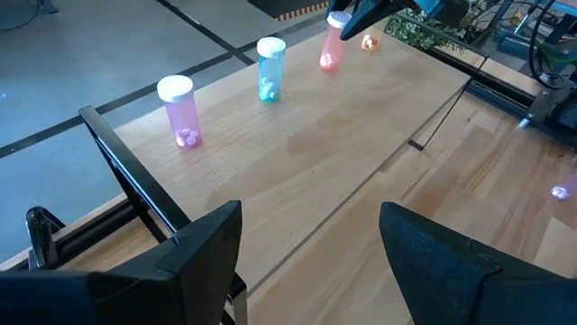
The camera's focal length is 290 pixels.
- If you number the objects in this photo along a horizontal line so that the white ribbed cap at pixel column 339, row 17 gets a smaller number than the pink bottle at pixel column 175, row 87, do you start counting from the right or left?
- Right.
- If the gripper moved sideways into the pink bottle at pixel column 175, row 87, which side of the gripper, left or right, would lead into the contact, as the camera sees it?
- Left.
